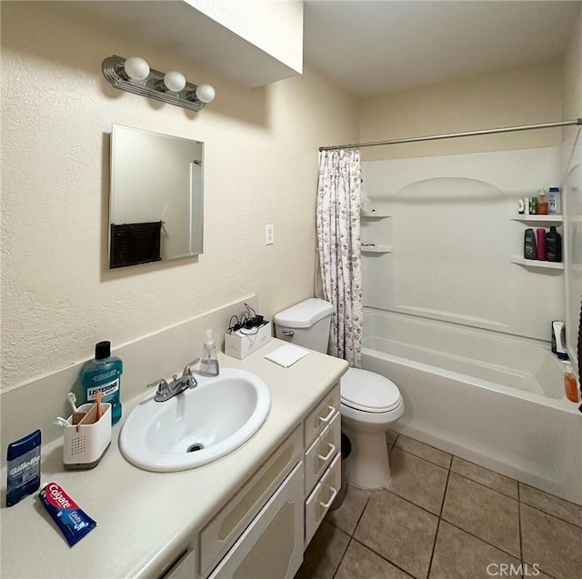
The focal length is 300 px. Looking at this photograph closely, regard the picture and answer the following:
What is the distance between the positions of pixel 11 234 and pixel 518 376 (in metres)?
2.87

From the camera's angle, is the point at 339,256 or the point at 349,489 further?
the point at 339,256

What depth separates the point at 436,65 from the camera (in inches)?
79.3

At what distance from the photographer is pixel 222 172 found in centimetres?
139

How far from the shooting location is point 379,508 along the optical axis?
1585mm

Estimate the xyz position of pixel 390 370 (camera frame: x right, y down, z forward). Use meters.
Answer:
(0.67, 0.55, 2.05)

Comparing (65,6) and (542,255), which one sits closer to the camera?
(65,6)

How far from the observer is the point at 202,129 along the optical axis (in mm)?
1281

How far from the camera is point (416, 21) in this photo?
5.09 ft

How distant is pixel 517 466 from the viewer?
172 centimetres

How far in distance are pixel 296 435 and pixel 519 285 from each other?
2061 mm

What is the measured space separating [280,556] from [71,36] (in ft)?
5.71

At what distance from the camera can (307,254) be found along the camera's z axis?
208cm

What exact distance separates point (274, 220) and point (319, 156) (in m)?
0.69

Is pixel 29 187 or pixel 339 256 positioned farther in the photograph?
pixel 339 256

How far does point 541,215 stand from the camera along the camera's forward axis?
1.99m

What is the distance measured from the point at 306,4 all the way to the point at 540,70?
165 centimetres

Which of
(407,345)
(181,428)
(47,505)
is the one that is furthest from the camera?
(407,345)

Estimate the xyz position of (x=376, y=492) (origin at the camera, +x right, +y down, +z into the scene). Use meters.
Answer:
(0.48, 1.12, 1.68)

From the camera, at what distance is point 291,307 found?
1.92 metres

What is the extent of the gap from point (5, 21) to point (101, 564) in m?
1.27

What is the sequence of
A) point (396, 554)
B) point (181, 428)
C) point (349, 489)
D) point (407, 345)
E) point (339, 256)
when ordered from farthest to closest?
point (407, 345) → point (339, 256) → point (349, 489) → point (396, 554) → point (181, 428)

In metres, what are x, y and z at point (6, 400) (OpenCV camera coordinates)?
(-0.76, 0.30, 0.81)
